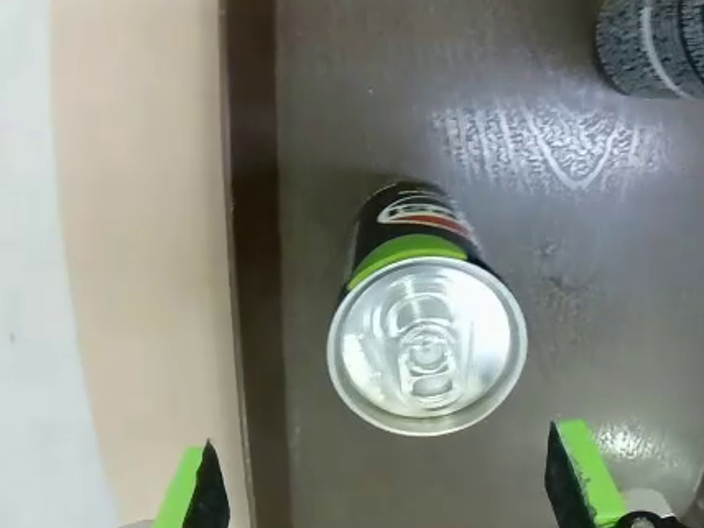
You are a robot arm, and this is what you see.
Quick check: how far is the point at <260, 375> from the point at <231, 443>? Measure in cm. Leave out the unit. 4.8
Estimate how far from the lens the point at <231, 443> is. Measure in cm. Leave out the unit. 30.1
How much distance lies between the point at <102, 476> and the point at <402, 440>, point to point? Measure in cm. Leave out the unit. 17.8
